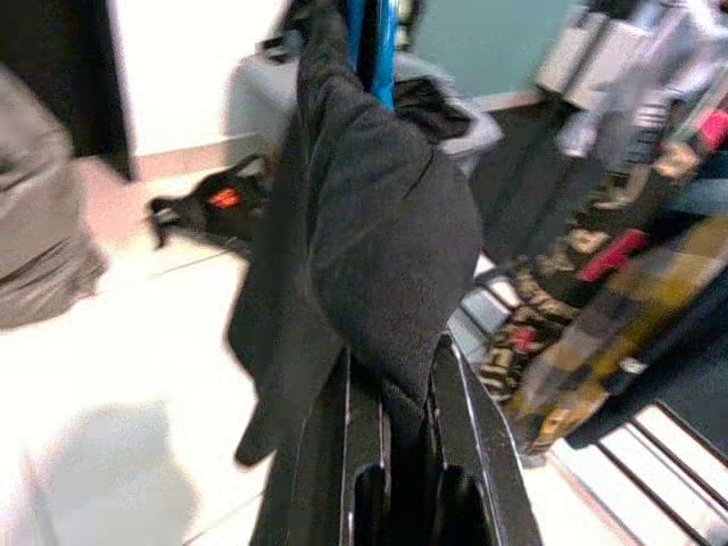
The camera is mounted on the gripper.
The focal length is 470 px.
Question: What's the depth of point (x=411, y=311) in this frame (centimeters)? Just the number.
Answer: 7.6

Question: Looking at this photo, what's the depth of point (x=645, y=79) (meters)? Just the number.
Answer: 0.556

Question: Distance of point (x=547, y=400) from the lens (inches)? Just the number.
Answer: 27.7

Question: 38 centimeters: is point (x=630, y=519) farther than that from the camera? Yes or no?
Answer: Yes.

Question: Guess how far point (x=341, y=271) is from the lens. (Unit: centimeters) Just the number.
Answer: 8.0

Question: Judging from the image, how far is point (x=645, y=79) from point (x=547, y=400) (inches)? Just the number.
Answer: 18.0

